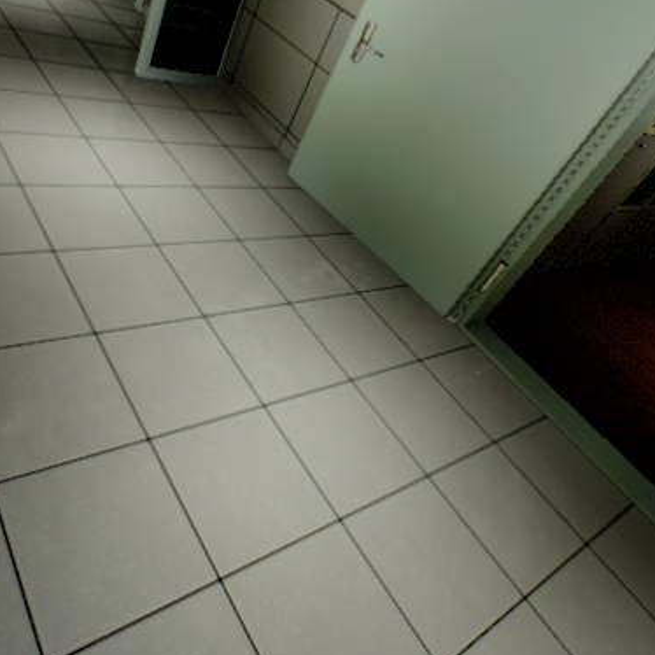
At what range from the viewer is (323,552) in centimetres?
185

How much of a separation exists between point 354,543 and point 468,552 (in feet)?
1.53

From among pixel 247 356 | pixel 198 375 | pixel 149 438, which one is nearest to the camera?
pixel 149 438

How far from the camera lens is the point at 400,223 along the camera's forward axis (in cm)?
328

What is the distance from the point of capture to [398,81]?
10.2ft

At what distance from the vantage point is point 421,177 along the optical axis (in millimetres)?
3138

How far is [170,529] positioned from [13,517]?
446 mm

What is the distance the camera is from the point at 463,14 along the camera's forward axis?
9.20 ft

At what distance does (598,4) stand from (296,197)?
6.01ft

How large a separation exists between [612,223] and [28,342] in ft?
13.1

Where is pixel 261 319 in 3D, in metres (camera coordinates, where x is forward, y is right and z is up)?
(2.56, -0.31, 0.04)

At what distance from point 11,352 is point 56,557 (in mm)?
741

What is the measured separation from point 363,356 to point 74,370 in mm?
1338

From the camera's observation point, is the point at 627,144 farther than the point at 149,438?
Yes

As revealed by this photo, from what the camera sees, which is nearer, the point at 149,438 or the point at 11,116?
the point at 149,438

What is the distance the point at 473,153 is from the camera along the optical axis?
293 cm

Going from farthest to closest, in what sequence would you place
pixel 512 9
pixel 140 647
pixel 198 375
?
pixel 512 9 → pixel 198 375 → pixel 140 647

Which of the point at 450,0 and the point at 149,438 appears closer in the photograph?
the point at 149,438

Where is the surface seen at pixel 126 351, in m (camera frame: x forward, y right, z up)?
(2.06, -0.77, -0.09)

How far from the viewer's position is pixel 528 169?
110 inches

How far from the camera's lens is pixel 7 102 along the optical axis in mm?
2935

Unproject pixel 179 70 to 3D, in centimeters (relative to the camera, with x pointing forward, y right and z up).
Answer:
(418, -116, 201)

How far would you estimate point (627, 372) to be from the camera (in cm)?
382
